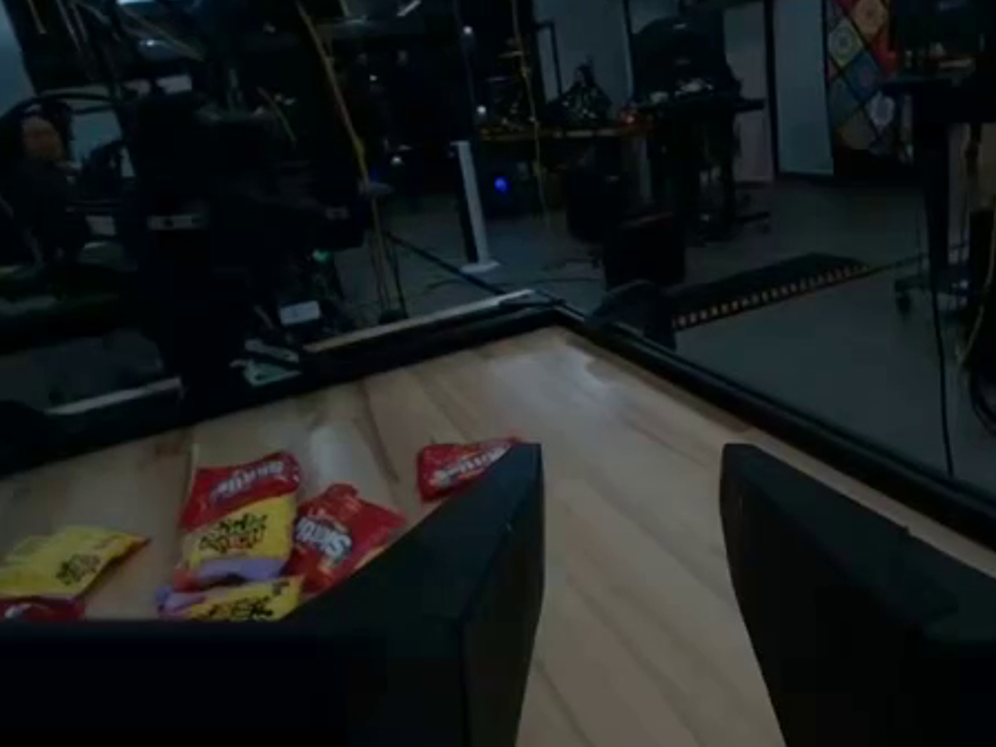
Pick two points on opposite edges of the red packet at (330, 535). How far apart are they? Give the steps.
True span ≈ 6.0 cm
Endpoints: (288, 572), (368, 502)
Apparent span = sqrt((368 - 288)^2 + (572 - 502)^2) = 106 px
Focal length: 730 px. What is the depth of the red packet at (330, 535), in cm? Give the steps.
Depth = focal length * true span / apparent span = 730 * 6.0 / 106 = 41.3 cm
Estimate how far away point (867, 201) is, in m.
5.36
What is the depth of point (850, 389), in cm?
256.1
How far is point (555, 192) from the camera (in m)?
5.46
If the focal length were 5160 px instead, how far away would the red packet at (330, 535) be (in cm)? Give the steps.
Depth = focal length * true span / apparent span = 5160 * 6.0 / 106 = 292.1 cm
